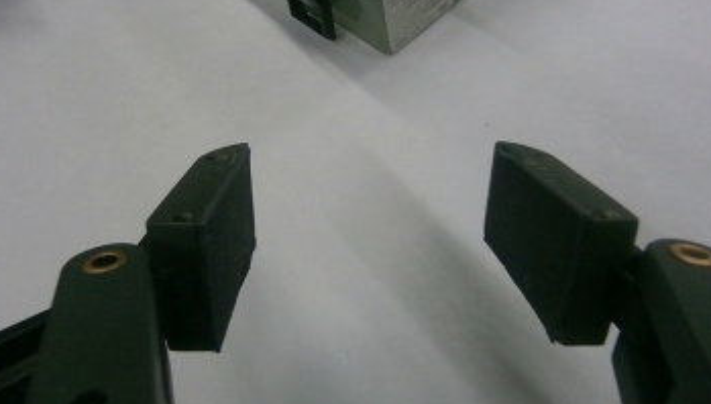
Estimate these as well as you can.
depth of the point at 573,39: 16.3 centimetres
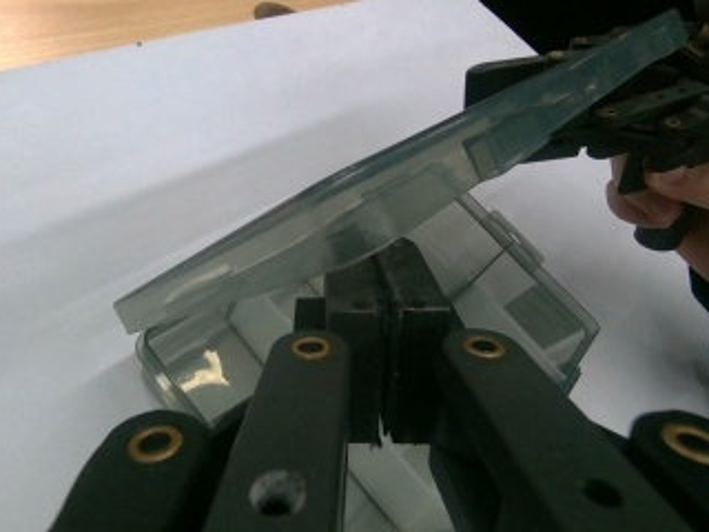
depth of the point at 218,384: 20.7 centimetres
